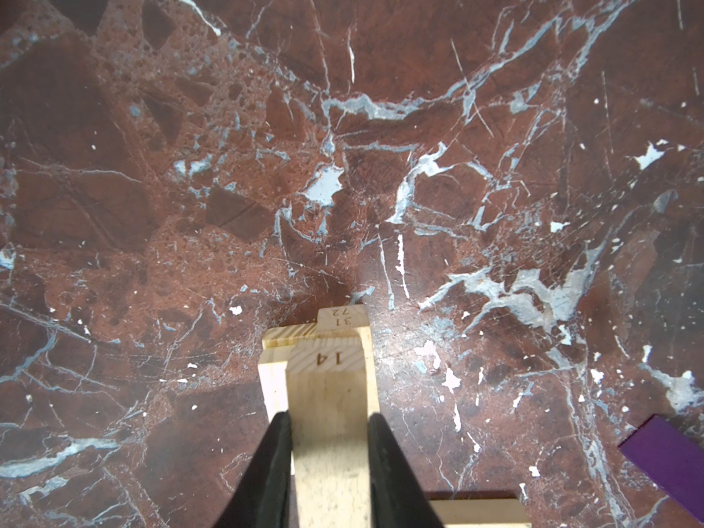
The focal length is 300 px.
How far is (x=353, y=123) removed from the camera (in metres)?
0.141

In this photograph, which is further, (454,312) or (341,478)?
(454,312)

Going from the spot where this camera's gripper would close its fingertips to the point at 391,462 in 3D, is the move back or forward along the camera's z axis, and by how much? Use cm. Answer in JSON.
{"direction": "back", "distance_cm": 2.1}

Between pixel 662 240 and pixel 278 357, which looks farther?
pixel 662 240

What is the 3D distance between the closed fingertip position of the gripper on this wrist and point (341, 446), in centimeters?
1.1

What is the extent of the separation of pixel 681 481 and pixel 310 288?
226 mm

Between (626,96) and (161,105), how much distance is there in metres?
0.217

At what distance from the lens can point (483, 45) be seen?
0.451 feet

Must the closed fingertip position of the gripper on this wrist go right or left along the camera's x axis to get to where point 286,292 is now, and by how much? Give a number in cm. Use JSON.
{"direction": "left", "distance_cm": 2.9}

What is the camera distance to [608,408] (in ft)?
0.605

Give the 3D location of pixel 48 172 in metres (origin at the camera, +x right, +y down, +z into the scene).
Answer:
(-0.152, -0.043, 0.138)

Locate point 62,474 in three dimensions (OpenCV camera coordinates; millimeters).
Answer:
(-185, 126, 177)

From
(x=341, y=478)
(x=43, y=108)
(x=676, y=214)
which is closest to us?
(x=341, y=478)

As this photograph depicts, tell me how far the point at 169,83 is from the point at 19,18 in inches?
2.72

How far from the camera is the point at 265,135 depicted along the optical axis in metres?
0.140

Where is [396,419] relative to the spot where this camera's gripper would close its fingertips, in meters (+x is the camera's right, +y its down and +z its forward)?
(0.033, 0.036, 0.085)

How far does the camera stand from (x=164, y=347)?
0.531 ft

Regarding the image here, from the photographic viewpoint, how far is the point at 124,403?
16.8 cm

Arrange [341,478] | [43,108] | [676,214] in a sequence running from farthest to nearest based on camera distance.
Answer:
[676,214] → [43,108] → [341,478]

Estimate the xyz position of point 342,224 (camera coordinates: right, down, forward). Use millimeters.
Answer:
(-5, -19, 152)

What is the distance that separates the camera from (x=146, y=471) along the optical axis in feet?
0.589

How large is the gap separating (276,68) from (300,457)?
14.6cm

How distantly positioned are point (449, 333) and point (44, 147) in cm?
22.5

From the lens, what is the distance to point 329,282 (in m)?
0.158

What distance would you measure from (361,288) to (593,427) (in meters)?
0.163

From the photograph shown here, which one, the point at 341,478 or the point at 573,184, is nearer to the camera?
the point at 341,478

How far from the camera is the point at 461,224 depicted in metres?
0.155
